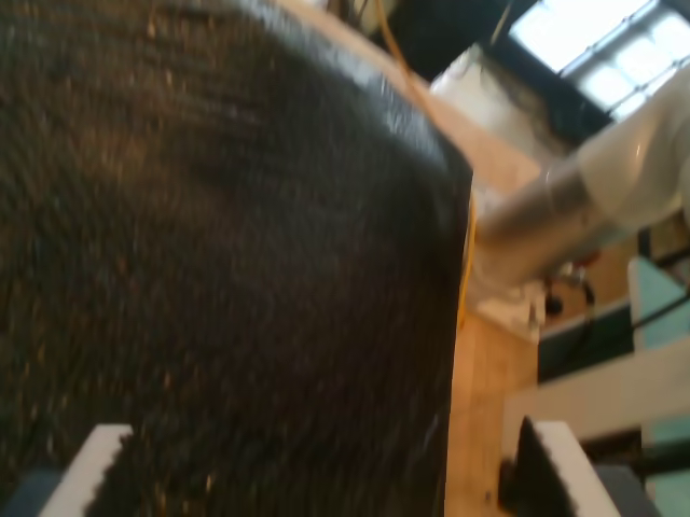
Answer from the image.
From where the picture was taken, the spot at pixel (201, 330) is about 15.1 in away.
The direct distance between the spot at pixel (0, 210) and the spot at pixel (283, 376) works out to 7.1 in.
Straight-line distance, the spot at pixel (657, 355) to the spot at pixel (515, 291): 8.7 in.
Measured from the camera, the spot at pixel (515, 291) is 27.6 in away.
